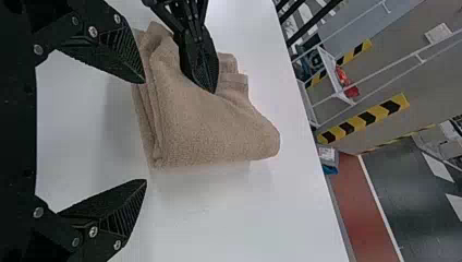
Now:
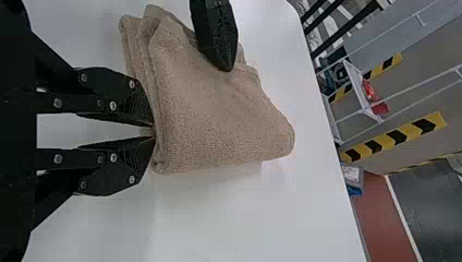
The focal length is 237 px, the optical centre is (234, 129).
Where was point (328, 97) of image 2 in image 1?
[305, 83]
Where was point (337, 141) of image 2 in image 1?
[314, 125]
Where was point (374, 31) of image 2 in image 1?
[345, 18]
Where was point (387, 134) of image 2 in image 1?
[358, 116]
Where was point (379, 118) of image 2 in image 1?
[351, 101]
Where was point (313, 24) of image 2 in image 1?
[288, 12]
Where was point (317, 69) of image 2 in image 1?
[293, 56]
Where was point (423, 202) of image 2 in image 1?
[392, 178]
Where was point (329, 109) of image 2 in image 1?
[306, 95]
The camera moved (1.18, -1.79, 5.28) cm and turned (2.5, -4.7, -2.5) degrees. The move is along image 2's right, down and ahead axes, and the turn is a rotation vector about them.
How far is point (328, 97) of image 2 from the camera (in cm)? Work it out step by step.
Same point in image 1: (305, 83)
Lens distortion: small
Corrected for the turn = (305, 83) rotated by (-2.5, 4.7, 2.5) degrees = (328, 96)
Parallax in y = 96 - 97 = -1 px, too small to triangulate
Depth by eye ≈ 247.0 cm
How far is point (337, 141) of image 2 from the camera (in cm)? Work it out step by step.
Same point in image 1: (314, 125)
Lens distortion: small
Corrected for the turn = (314, 125) rotated by (-2.5, 4.7, 2.5) degrees = (336, 139)
Parallax in y = 139 - 141 = -2 px, too small to triangulate
Depth by eye ≈ 214.6 cm
